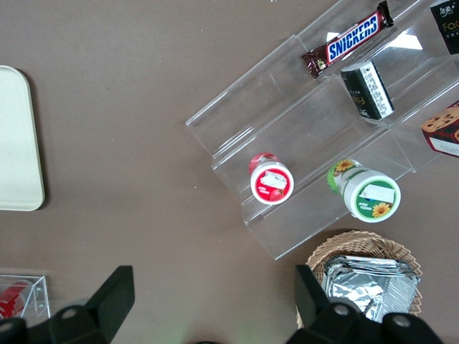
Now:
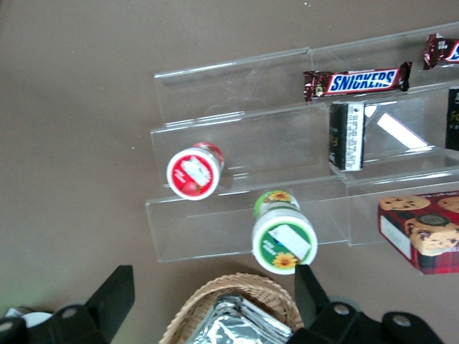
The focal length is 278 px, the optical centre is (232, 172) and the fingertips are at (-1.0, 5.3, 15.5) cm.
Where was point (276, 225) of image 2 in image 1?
[362, 188]
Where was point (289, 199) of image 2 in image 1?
[353, 163]
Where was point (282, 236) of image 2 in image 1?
[370, 193]
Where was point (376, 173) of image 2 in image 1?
[406, 106]
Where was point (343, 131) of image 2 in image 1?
[365, 90]
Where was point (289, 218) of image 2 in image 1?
[369, 179]
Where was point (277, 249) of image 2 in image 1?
[371, 204]
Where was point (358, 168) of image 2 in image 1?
[391, 110]
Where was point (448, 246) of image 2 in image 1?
out of view
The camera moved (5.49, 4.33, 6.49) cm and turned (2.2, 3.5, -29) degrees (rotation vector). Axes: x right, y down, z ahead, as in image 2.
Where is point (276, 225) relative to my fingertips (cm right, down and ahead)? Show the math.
In image 1: (362, 188)
Lens distortion: small
With the camera's turn undone = (362, 188) rotated by (-2.2, -3.5, 29) degrees = (317, 254)
Parallax in x = 317 − 276 = 41 px
Pixels from centre = 317 − 232 = 85 px
Depth = (focal length × move right − pixels from centre × move ahead) / parallax = (278 × 5.49 − 85 × 6.49) / 41 = (1526.22 − 551.65) / 41 = 974.57 / 41 = 23.8 cm
Right of the camera = (x − centre x) × depth / focal length = (276 − 232) × 23.8 / 278 = 3.8 cm
Down from the camera = (y − centre y) × depth / focal length = (225 − 172) × 23.8 / 278 = 4.5 cm
From the fingertips = (right, down, depth) − fingertips = (3.8, 4.5, 23.8) − (-1.0, 5.3, 15.5) = (4.8, -0.8, 8.3) cm
Between the fingers? no
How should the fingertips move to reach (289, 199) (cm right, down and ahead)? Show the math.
In image 1: (353, 163)
Lens distortion: small
With the camera's turn undone = (353, 163) rotated by (-2.2, -3.5, 29) degrees = (321, 228)
Parallax in x = 321 − 289 = 32 px
Pixels from centre = 321 − 232 = 89 px
Depth = (focal length × move right − pixels from centre × move ahead) / parallax = (278 × 5.49 − 89 × 6.49) / 32 = (1526.22 − 577.61) / 32 = 948.61 / 32 = 29.6 cm
Right of the camera = (x − centre x) × depth / focal length = (289 − 232) × 29.6 / 278 = 6.1 cm
Down from the camera = (y − centre y) × depth / focal length = (199 − 172) × 29.6 / 278 = 2.9 cm
From the fingertips = (right, down, depth) − fingertips = (6.1, 2.9, 29.6) − (-1.0, 5.3, 15.5) = (7.1, -2.4, 14.1) cm
Between the fingers? no
